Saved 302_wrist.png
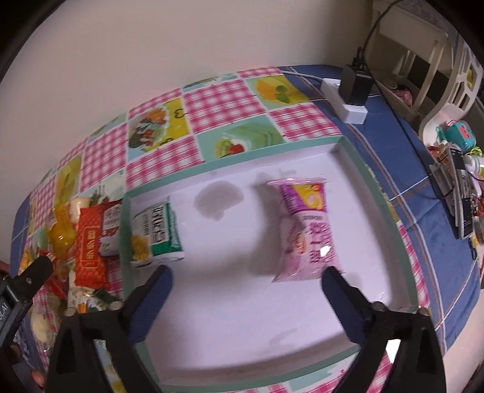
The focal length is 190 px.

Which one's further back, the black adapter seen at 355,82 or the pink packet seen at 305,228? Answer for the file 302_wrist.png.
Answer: the black adapter
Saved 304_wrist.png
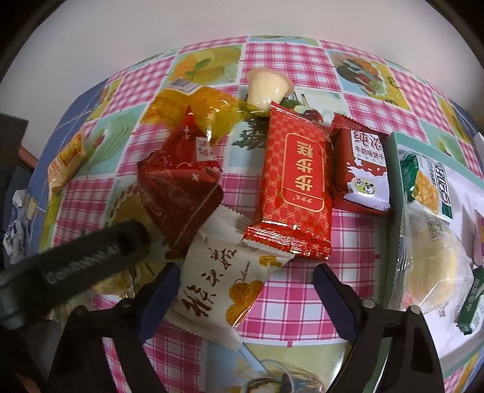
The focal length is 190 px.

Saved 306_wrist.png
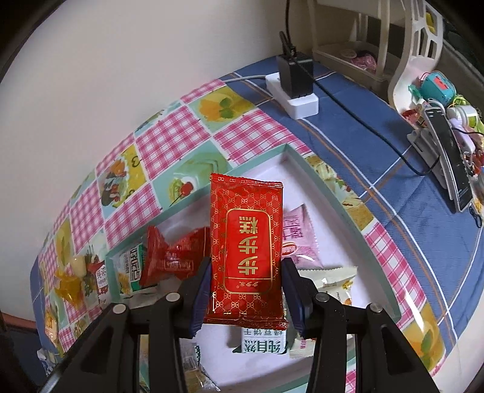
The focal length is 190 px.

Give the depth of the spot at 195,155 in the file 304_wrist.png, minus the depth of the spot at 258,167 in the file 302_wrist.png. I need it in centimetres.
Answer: -10.8 centimetres
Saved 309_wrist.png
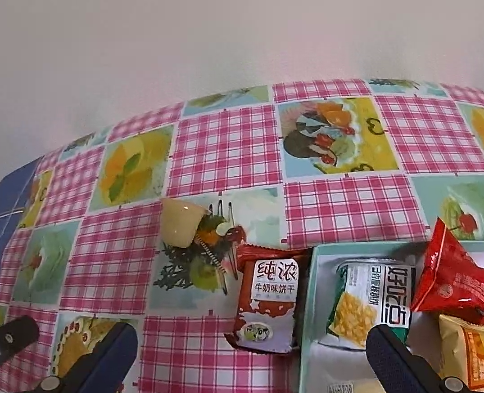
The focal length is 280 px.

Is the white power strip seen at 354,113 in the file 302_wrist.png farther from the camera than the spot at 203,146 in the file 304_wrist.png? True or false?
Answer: true
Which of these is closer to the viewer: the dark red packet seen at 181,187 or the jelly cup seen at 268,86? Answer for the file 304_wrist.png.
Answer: the dark red packet
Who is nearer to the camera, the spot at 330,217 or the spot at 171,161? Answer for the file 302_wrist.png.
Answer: the spot at 330,217
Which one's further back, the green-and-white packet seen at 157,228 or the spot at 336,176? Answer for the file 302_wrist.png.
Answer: the spot at 336,176
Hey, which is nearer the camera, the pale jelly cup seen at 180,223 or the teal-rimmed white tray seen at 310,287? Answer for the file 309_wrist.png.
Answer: the teal-rimmed white tray
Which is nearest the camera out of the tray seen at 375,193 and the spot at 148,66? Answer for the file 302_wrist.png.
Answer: the tray seen at 375,193
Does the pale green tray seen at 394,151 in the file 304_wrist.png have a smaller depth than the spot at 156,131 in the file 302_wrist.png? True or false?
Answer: true
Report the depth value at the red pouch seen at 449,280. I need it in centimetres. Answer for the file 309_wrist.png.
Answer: about 12.7 centimetres
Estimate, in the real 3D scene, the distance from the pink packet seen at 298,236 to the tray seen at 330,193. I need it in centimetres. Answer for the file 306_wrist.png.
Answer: about 5.8 centimetres
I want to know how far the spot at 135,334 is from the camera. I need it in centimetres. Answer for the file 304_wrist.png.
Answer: about 5.0 centimetres
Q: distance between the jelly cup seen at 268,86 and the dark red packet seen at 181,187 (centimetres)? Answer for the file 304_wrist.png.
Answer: about 11.9 centimetres
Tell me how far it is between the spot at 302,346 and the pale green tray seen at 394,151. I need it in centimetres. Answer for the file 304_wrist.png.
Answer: about 16.2 centimetres
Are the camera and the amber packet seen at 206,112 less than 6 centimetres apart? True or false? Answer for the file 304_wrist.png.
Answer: false
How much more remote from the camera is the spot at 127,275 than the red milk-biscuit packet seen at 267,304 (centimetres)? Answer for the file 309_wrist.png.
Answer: about 7.1 centimetres
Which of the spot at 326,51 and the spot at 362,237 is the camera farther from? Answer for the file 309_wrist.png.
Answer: the spot at 326,51
